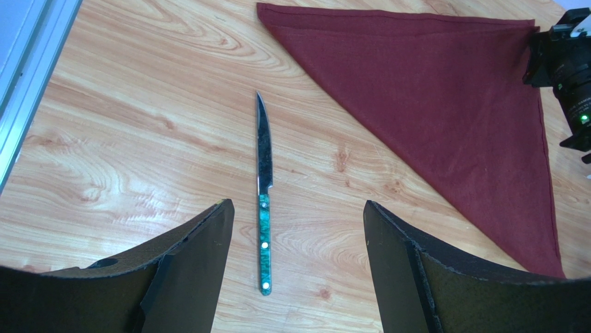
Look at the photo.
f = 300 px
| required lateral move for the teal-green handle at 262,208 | left |
